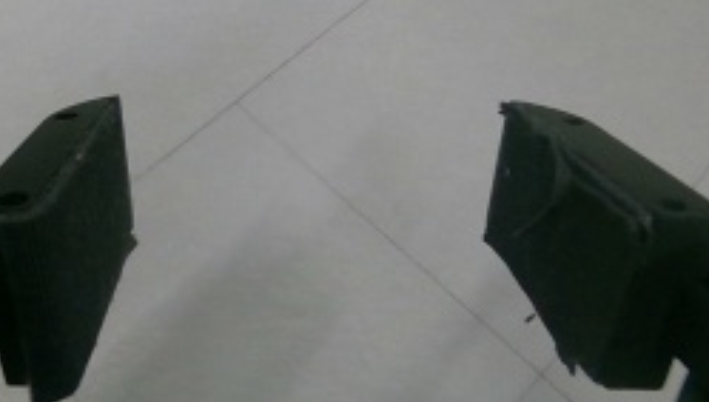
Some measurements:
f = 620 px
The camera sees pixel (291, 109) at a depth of 6.2 in.
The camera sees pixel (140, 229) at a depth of 5.4 in.
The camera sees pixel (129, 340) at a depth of 4.9 in.
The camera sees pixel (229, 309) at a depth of 5.2 in.
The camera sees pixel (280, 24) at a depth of 6.7 in.
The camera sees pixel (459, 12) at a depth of 7.1 in.
